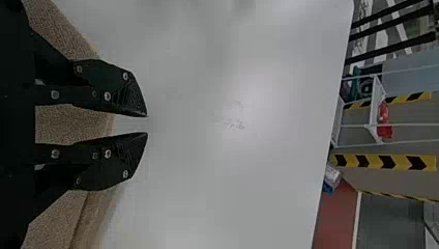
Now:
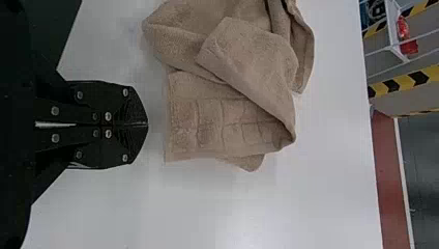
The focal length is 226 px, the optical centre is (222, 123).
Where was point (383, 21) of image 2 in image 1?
[368, 100]
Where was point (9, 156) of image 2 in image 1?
on the gripper
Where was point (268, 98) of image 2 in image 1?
moved
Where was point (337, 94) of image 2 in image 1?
[291, 162]
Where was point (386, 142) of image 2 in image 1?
[346, 213]
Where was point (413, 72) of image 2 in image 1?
[384, 154]
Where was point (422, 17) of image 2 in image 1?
[401, 108]
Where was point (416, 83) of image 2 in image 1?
[384, 166]
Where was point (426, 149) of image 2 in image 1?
[380, 231]
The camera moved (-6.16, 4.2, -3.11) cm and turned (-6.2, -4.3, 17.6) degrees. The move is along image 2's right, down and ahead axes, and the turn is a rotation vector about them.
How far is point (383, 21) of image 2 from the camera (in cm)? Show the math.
Match in image 1: (368, 100)
Lens distortion: small
Without the rotation = (368, 100) rotated by (6.2, 4.3, -17.6) degrees = (379, 24)
Parallax in x = 379 - 383 = -4 px, too small to triangulate
Depth ≈ 215.7 cm
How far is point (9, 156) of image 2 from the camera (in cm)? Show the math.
Match in image 1: it moves with the camera, so can't triangulate
Depth ≈ 9.1 cm
